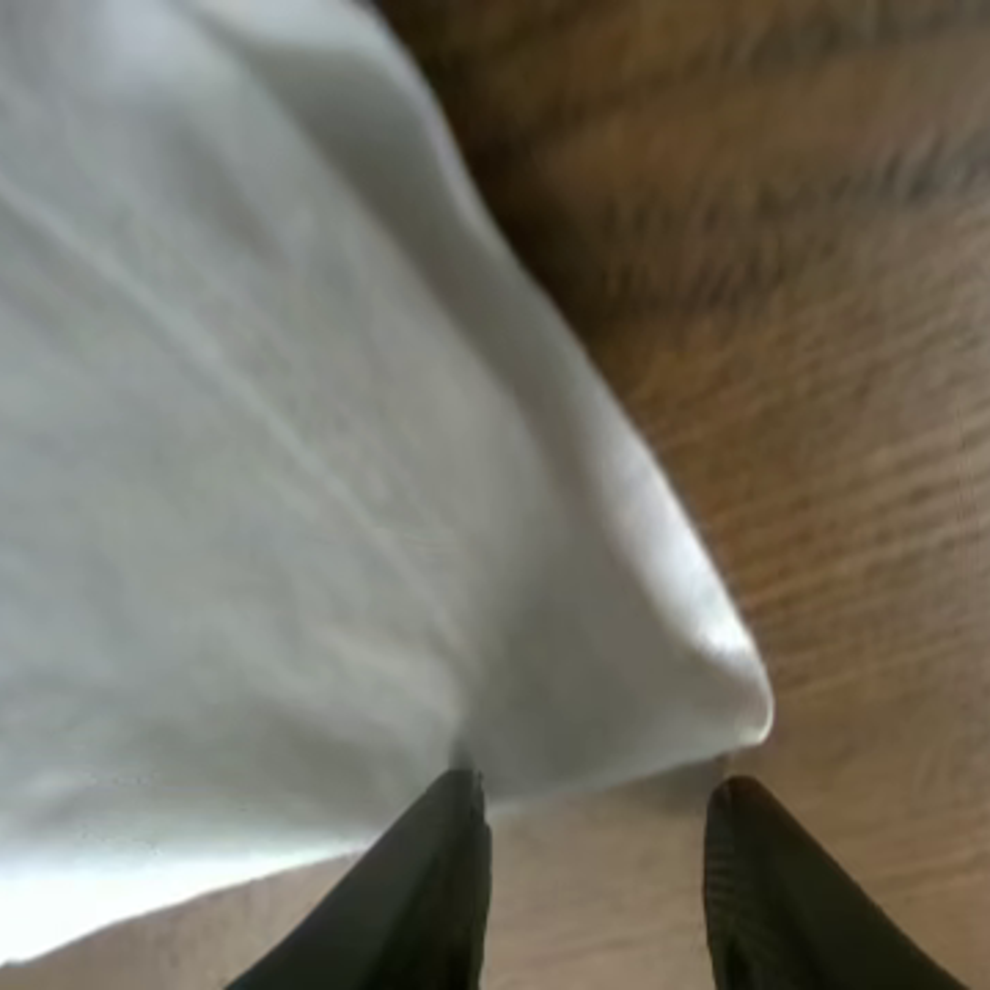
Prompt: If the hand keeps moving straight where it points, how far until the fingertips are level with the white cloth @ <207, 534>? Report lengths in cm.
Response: 0.8 cm along the approach axis.

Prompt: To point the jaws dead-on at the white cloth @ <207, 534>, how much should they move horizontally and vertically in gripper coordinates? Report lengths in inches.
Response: In the gripper's frame, pointing the fingers straight at the white cloth @ <207, 534> calls for a shift of 1.5 in left and 1.2 in up.

